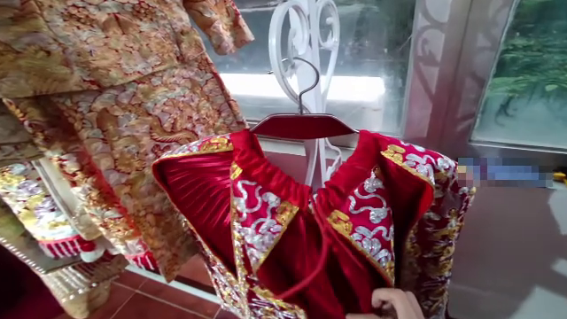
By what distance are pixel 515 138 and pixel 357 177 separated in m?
0.55

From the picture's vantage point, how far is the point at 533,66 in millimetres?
1822

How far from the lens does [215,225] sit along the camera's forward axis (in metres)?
0.49

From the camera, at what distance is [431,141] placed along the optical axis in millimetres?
717

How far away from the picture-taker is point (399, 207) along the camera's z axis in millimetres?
419

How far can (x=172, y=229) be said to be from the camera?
2.229ft

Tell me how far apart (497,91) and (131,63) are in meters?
2.04

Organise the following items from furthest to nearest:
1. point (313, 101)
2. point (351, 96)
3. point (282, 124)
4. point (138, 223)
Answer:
point (351, 96)
point (138, 223)
point (313, 101)
point (282, 124)

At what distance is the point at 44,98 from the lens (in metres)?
0.38

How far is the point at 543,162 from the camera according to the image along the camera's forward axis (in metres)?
0.71

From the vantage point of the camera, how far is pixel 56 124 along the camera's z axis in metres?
0.41

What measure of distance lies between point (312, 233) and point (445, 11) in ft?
1.77

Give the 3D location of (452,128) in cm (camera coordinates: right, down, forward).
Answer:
(40.2, -9.6, 65.3)

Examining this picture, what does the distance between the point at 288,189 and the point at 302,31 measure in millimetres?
256

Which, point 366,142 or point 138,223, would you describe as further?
point 138,223

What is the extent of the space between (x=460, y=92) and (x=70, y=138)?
2.365 feet

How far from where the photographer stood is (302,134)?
0.34 meters

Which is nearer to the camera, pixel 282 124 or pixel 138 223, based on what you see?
pixel 282 124

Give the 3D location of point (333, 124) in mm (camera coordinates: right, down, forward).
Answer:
(59, -54, 326)

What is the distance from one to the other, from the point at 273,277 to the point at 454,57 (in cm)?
58.2

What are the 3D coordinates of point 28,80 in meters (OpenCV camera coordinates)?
(-0.305, -0.125, 0.333)

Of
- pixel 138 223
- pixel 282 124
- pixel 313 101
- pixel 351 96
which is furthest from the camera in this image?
pixel 351 96
